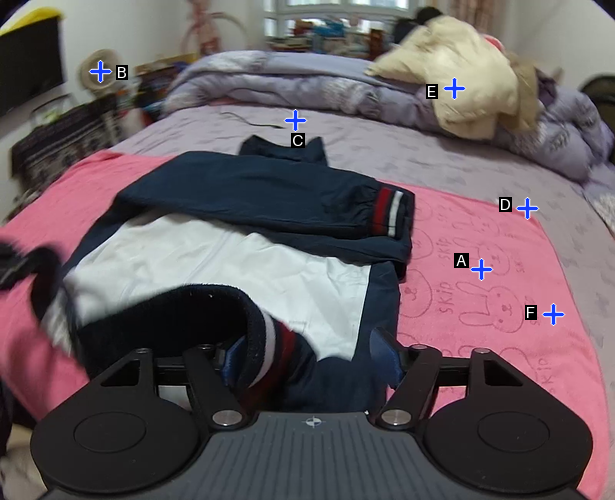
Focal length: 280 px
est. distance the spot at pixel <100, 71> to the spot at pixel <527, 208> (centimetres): 196.2
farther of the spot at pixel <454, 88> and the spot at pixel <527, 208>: spot at pixel <454, 88>
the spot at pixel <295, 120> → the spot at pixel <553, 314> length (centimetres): 83.3
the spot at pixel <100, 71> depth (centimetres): 100.4
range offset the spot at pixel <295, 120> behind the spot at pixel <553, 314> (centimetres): 54.1
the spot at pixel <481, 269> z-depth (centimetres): 34.9
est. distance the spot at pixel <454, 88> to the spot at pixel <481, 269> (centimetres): 57.3
